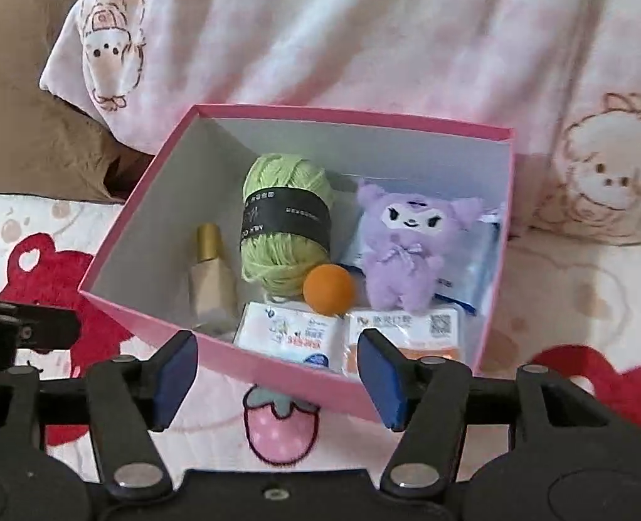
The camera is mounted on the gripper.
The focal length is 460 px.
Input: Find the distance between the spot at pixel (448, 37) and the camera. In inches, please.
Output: 12.5 in.
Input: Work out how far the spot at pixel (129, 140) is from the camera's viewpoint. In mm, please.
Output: 460 mm.
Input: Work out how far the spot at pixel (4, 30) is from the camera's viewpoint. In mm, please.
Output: 455 mm.
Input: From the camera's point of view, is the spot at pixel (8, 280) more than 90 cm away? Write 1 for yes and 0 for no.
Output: 0
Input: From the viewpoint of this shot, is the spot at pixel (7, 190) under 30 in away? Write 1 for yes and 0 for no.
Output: 1
